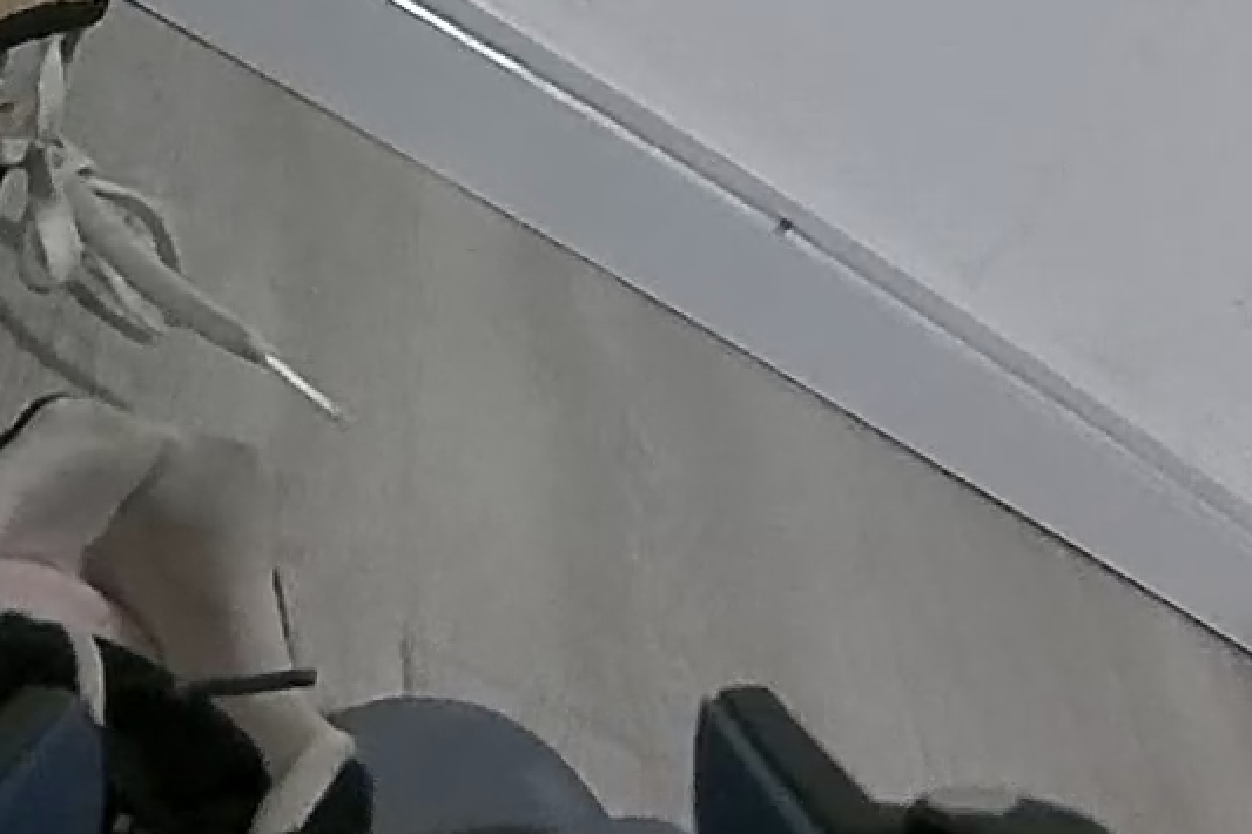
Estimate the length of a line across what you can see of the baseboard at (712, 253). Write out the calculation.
Physical span ≈ 5.7 cm
Endpoints: (678, 311), (755, 182)
Span in the image = √((755 - 678)² + (311 - 182)²) = 150 px
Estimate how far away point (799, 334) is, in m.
0.660
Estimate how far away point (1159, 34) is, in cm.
60.3
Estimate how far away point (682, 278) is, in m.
0.647
